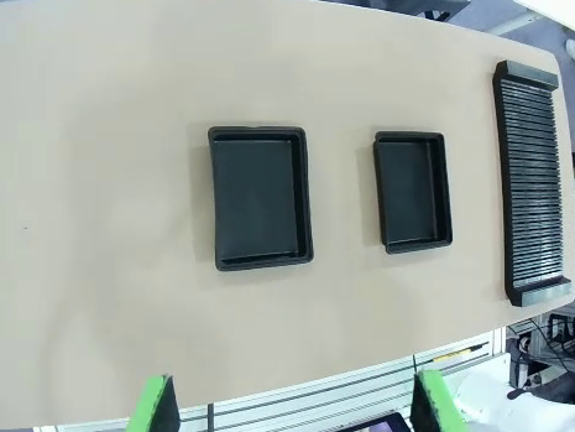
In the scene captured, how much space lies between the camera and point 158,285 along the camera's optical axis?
1.883 ft

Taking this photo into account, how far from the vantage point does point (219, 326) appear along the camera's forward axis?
0.603 metres

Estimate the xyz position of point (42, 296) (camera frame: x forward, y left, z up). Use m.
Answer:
(0.517, 0.322, -0.101)

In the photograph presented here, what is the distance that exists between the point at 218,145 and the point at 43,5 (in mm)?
332

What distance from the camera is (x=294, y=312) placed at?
643 millimetres

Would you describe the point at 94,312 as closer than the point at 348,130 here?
Yes

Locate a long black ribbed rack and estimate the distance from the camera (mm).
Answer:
(533, 186), 807 mm

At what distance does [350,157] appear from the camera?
67.9cm

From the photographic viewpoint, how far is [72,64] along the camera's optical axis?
0.531m

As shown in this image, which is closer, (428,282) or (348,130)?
(348,130)

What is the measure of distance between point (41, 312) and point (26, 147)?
21.7 centimetres

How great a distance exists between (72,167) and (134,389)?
1.018 feet

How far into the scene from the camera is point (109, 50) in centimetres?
54.9

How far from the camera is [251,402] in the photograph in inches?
29.91

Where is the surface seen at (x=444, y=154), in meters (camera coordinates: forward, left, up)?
(0.715, -0.264, 0.107)

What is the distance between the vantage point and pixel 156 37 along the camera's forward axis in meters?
0.574

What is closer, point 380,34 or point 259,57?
point 259,57

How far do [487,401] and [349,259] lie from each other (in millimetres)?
503
